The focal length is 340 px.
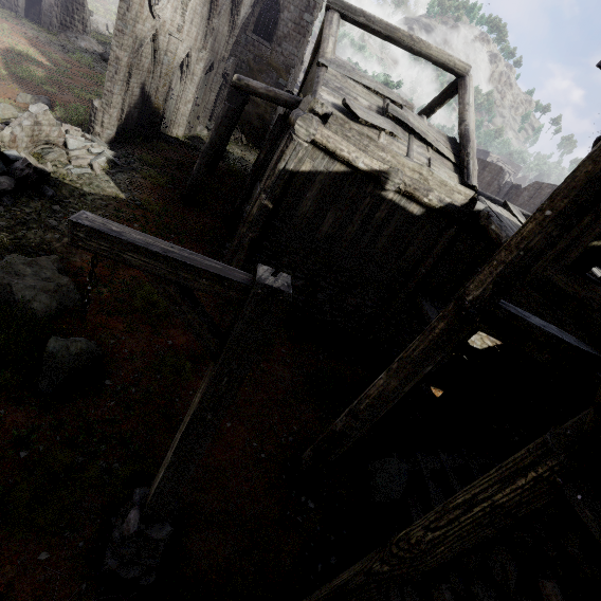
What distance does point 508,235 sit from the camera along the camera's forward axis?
25.6 ft

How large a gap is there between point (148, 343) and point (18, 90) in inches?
663

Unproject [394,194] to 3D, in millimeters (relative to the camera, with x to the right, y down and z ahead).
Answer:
(2459, -2799, 9107)

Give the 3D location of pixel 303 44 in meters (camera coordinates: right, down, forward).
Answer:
(0.15, -18.84, 25.53)

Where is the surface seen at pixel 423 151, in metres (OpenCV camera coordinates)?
(3.30, -3.99, 9.32)

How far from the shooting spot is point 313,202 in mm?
9053

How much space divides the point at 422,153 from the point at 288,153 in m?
3.72

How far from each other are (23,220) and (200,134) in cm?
1788

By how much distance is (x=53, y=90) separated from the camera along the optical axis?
17386mm

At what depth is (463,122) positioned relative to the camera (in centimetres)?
1044

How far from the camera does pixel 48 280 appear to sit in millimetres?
7021

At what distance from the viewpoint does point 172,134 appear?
2033cm

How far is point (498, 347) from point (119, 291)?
1191cm

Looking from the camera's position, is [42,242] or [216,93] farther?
[216,93]

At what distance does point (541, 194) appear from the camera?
114ft

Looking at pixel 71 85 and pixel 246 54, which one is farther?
pixel 246 54

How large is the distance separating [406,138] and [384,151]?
3.85 ft

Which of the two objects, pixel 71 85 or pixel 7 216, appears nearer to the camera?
pixel 7 216

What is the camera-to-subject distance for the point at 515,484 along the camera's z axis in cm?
265

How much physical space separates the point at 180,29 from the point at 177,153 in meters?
5.27

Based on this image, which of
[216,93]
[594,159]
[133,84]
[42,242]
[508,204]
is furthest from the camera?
[216,93]

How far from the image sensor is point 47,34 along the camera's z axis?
2448 centimetres

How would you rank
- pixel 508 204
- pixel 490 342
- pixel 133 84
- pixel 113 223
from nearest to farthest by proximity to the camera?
pixel 113 223 < pixel 508 204 < pixel 490 342 < pixel 133 84
